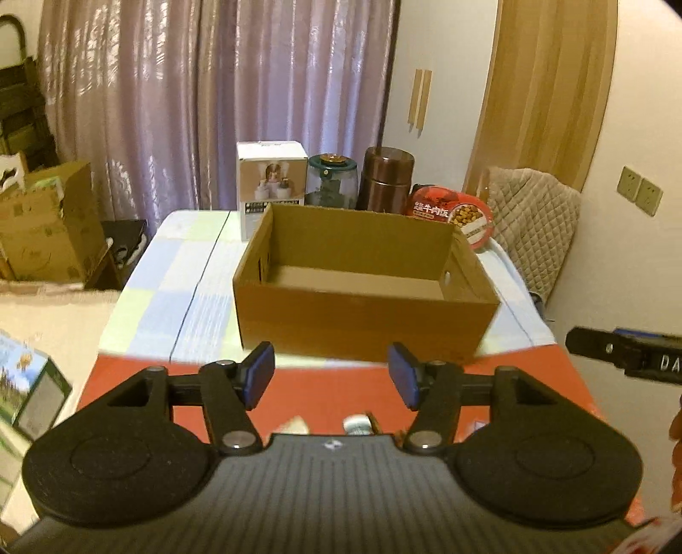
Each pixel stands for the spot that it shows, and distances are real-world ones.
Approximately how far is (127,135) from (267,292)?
1.487 metres

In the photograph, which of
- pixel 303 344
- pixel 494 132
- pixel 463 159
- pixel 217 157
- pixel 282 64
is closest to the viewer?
pixel 303 344

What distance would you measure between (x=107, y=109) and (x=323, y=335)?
1591 mm

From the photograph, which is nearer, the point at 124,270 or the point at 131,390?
the point at 131,390

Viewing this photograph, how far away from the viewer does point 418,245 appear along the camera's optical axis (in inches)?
21.84

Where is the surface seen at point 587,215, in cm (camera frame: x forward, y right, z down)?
(80.1, 85.2, -18.6)

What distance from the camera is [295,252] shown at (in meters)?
0.574

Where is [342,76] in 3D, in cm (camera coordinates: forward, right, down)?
(124.2, 4.4, -87.4)

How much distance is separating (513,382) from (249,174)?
566mm

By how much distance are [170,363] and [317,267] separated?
314 mm

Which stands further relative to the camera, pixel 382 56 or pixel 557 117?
pixel 382 56

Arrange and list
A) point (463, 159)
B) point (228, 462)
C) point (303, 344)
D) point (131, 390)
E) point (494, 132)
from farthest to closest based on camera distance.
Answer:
point (463, 159), point (494, 132), point (303, 344), point (131, 390), point (228, 462)

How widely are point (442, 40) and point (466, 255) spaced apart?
78.5 centimetres

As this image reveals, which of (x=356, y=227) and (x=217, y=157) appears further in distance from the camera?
(x=217, y=157)

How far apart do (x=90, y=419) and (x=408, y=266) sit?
1.863ft

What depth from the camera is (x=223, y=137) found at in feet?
4.400

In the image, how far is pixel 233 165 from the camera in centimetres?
143.3

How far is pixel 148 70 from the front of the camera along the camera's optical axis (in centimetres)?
107.9

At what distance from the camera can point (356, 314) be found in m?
0.373

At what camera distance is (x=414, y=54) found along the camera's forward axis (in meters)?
0.984

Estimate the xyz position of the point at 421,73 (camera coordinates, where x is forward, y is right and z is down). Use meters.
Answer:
(0.921, 0.307, -0.685)

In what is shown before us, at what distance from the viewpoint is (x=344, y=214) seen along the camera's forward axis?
1.727 ft

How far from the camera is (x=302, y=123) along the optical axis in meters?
1.374
